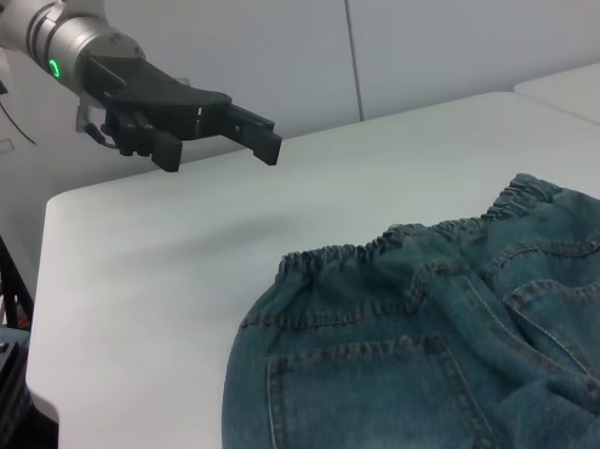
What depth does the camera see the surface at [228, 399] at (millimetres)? Maybe 458 mm.
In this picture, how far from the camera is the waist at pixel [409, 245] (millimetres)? Depth: 557 mm.
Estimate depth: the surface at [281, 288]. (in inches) 21.8 in, roughly.
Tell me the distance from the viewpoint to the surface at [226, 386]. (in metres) It's about 0.470 m away.
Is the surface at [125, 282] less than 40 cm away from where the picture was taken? Nope
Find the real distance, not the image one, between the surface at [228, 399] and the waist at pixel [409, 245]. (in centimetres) Roughly 18.5 cm.
